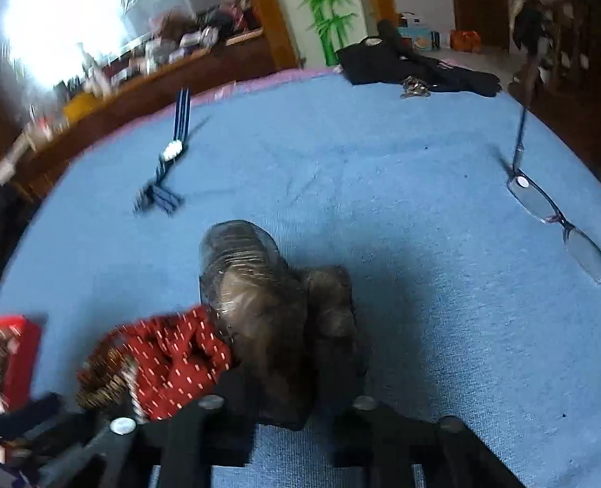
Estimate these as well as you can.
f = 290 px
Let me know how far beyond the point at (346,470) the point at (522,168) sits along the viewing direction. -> Approx. 10.5 centimeters.
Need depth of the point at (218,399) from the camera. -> Approx. 7.3 centimeters.
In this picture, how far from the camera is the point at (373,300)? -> Approx. 17.2 centimeters.
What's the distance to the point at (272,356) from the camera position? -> Approx. 9.8 centimeters.
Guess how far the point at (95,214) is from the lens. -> Approx. 32.7 centimeters.
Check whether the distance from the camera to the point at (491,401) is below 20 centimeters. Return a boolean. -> True
